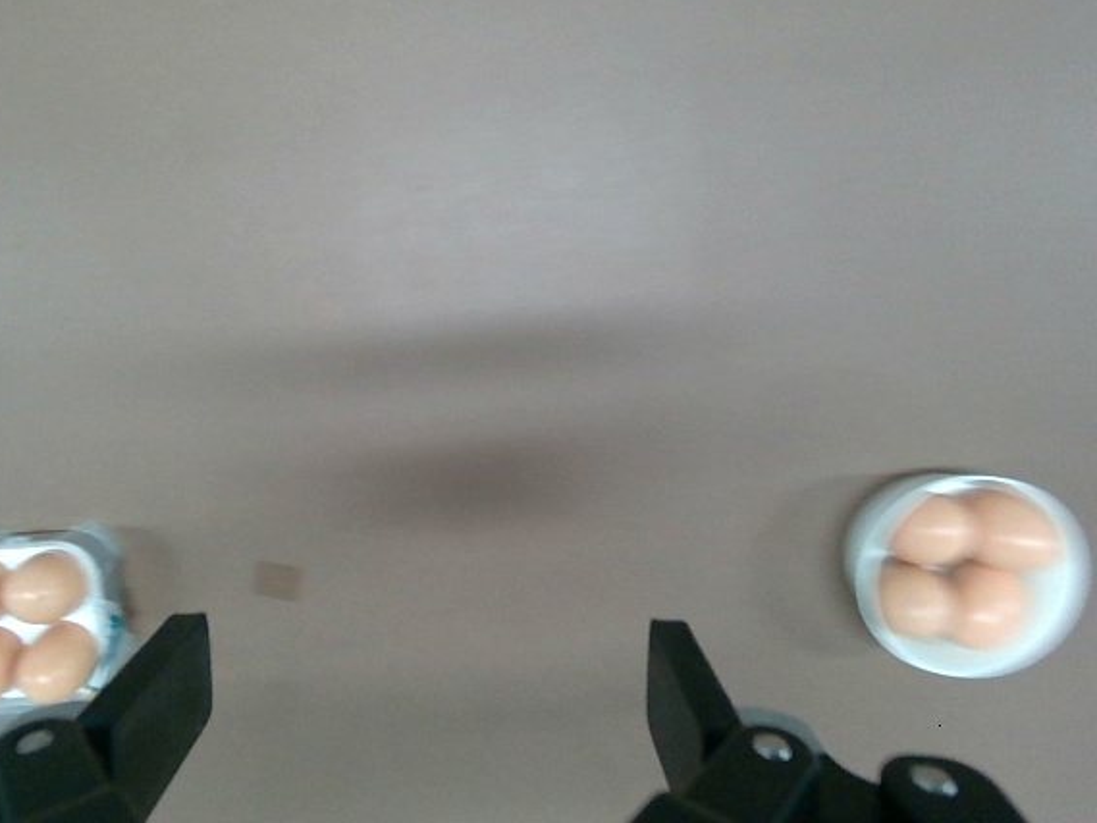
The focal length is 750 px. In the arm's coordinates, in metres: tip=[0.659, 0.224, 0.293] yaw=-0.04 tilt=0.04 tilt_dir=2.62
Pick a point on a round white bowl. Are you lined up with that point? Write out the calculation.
Round white bowl: at (966, 571)
Spot straight below the gripper: (478, 413)
Gap right in the image ≈ 0.286 m
Gap up in the image ≈ -0.092 m
Image right, in the arm's axes = (cos(yaw), sin(yaw)) = (cos(-0.04), sin(-0.04)) = (0.999, -0.040)
Image up, in the arm's axes = (-sin(yaw), cos(yaw)) = (0.040, 0.999)
Move = gap right × image right + gap up × image up = 0.286 × (0.999, -0.040) + (-0.092) × (0.040, 0.999) = (0.282, -0.103) m
New position = tip + move = (0.659, 0.224) + (0.282, -0.103) = (0.941, 0.121) m
Distance to move = √(0.282² + (-0.103)²) = 0.300 m
Lined up (within 0.02 m)? 0.300 ≥ 0.02, so no
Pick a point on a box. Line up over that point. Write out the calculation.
Box: at (12, 627)
Spot straight below the gripper: (478, 413)
Gap right in the image ≈ -0.279 m
Gap up in the image ≈ -0.122 m
Image right, in the arm's axes = (cos(yaw), sin(yaw)) = (cos(-0.04), sin(-0.04)) = (0.999, -0.040)
Image up, in the arm's axes = (-sin(yaw), cos(yaw)) = (0.040, 0.999)
Move = gap right × image right + gap up × image up = -0.279 × (0.999, -0.040) + (-0.122) × (0.040, 0.999) = (-0.284, -0.111) m
New position = tip + move = (0.659, 0.224) + (-0.284, -0.111) = (0.375, 0.113) m
Distance to move = √((-0.284)² + (-0.111)²) = 0.305 m
Lined up before the move (within 0.02 m)? 0.305 ≥ 0.02, so no
